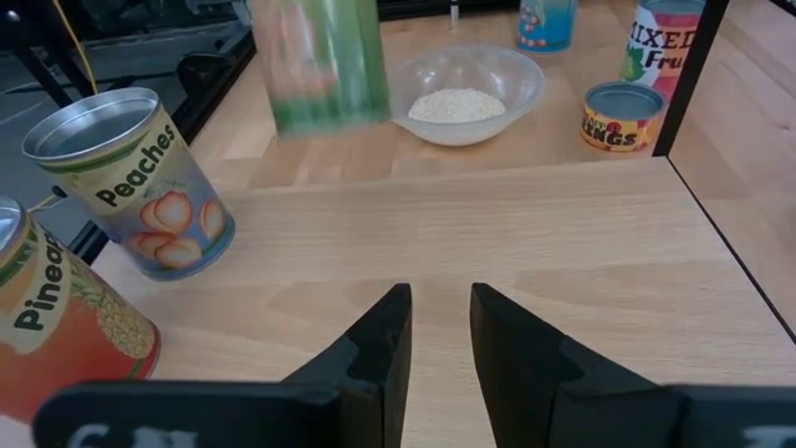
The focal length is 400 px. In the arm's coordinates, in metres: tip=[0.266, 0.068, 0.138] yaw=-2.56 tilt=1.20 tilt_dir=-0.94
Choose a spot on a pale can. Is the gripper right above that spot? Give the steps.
Pale can: at (667, 18)
Going straight down, the gripper lands at: (454, 436)
Gap right in the image ≈ 0.216 m
Gap up in the image ≈ 0.310 m
Image right, in the arm's axes = (cos(yaw), sin(yaw)) = (cos(-2.56), sin(-2.56)) = (-0.836, -0.549)
Image up, in the arm's axes = (-sin(yaw), cos(yaw)) = (0.549, -0.836)
Move = gap right × image right + gap up × image up = 0.216 × (-0.836, -0.549) + 0.310 × (0.549, -0.836) = (-0.010, -0.378) m
Target = tip + move = (0.266, 0.068) + (-0.010, -0.378) = (0.256, -0.310) m
Distance to move = √((-0.010)² + (-0.378)²) = 0.378 m
Lined up (within 0.02 m)? 0.378 ≥ 0.02, so no
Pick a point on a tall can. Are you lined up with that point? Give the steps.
Tall can: at (108, 147)
Going straight down, the gripper lands at: (454, 436)
Gap right in the image ≈ -0.155 m
Gap up in the image ≈ 0.103 m
Image right, in the arm's axes = (cos(yaw), sin(yaw)) = (cos(-2.56), sin(-2.56)) = (-0.836, -0.549)
Image up, in the arm's axes = (-sin(yaw), cos(yaw)) = (0.549, -0.836)
Move = gap right × image right + gap up × image up = -0.155 × (-0.836, -0.549) + 0.103 × (0.549, -0.836) = (0.186, -0.001) m
Target = tip + move = (0.266, 0.068) + (0.186, -0.001) = (0.452, 0.067) m
Distance to move = √(0.186² + (-0.001)²) = 0.186 m
Lined up (within 0.02 m)? 0.186 ≥ 0.02, so no
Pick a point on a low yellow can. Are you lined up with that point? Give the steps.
Low yellow can: at (623, 107)
Going straight down, the gripper lands at: (454, 436)
Gap right in the image ≈ 0.172 m
Gap up in the image ≈ 0.262 m
Image right, in the arm's axes = (cos(yaw), sin(yaw)) = (cos(-2.56), sin(-2.56)) = (-0.836, -0.549)
Image up, in the arm's axes = (-sin(yaw), cos(yaw)) = (0.549, -0.836)
Move = gap right × image right + gap up × image up = 0.172 × (-0.836, -0.549) + 0.262 × (0.549, -0.836) = (0.000, -0.313) m
Target = tip + move = (0.266, 0.068) + (0.000, -0.313) = (0.266, -0.245) m
Distance to move = √(0.000² + (-0.313)²) = 0.313 m
Lined up (within 0.02 m)? 0.313 ≥ 0.02, so no
